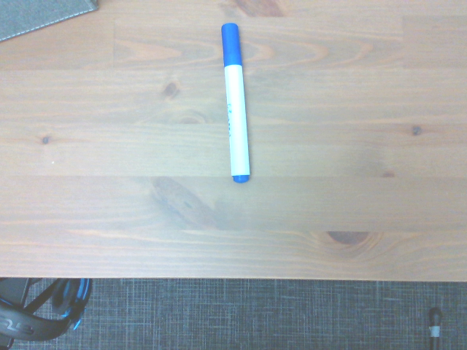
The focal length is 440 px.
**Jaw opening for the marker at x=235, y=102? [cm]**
Probably around 1.5 centimeters.

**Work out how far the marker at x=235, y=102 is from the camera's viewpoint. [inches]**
Somewhere near 14.5 inches.

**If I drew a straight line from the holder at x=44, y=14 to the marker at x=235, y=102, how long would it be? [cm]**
About 18.0 centimeters apart.

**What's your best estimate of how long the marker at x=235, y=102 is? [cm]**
I make the marker at x=235, y=102 about 13.5 centimeters.

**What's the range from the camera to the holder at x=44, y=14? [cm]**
Approximately 38.0 centimeters.

